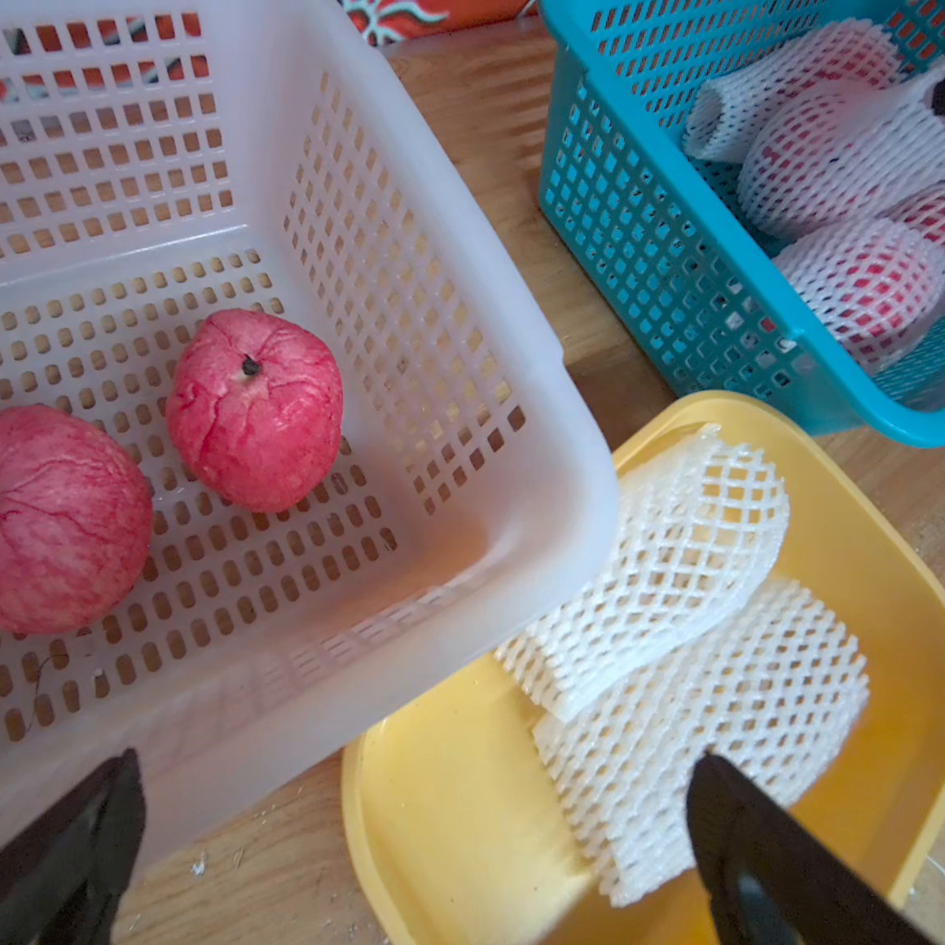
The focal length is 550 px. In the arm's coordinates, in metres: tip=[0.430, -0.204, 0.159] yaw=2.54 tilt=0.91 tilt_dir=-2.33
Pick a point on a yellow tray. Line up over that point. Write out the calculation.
Yellow tray: pixel (481, 887)
Spot straight below the gripper: (367, 765)
Error right in the picture ≈ 0.053 m
Error up in the picture ≈ -0.041 m
Picture right, in the arm's axes = (cos(yaw), sin(yaw)) = (cos(2.54), sin(2.54)) = (-0.824, 0.566)
Picture up, in the arm's axes = (-sin(yaw), cos(yaw)) = (-0.566, -0.824)
Move = error right · picture right + error up · picture up = 0.053 · (-0.824, 0.566) + (-0.041) · (-0.566, -0.824) = (-0.020, 0.064) m
Target = tip + move = (0.430, -0.204) + (-0.020, 0.064) = (0.410, -0.140) m
Distance to move = √((-0.020)² + 0.064²) = 0.067 m
Lined up before the move (within 0.02 m)? 0.067 ≥ 0.02, so no
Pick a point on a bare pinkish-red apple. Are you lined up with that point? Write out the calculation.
Bare pinkish-red apple: pixel (24, 527)
Spot straight below the gripper: (367, 765)
Error right in the picture ≈ -0.105 m
Error up in the picture ≈ 0.061 m
Picture right, in the arm's axes = (cos(yaw), sin(yaw)) = (cos(2.54), sin(2.54)) = (-0.824, 0.566)
Picture up, in the arm's axes = (-sin(yaw), cos(yaw)) = (-0.566, -0.824)
Move = error right · picture right + error up · picture up = -0.105 · (-0.824, 0.566) + 0.061 · (-0.566, -0.824) = (0.052, -0.110) m
Target = tip + move = (0.430, -0.204) + (0.052, -0.110) = (0.482, -0.314) m
Distance to move = √(0.052² + (-0.110)²) = 0.122 m
Lined up (within 0.02 m)? 0.122 ≥ 0.02, so no
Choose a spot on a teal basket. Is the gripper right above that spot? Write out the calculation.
Teal basket: pixel (643, 208)
Spot straight below the gripper: (367, 765)
Error right in the picture ≈ 0.128 m
Error up in the picture ≈ 0.229 m
Picture right, in the arm's axes = (cos(yaw), sin(yaw)) = (cos(2.54), sin(2.54)) = (-0.824, 0.566)
Picture up, in the arm's axes = (-sin(yaw), cos(yaw)) = (-0.566, -0.824)
Move = error right · picture right + error up · picture up = 0.128 · (-0.824, 0.566) + 0.229 · (-0.566, -0.824) = (-0.235, -0.116) m
Target = tip + move = (0.430, -0.204) + (-0.235, -0.116) = (0.195, -0.320) m
Distance to move = √((-0.235)² + (-0.116)²) = 0.262 m
Lined up (within 0.02 m)? 0.262 ≥ 0.02, so no
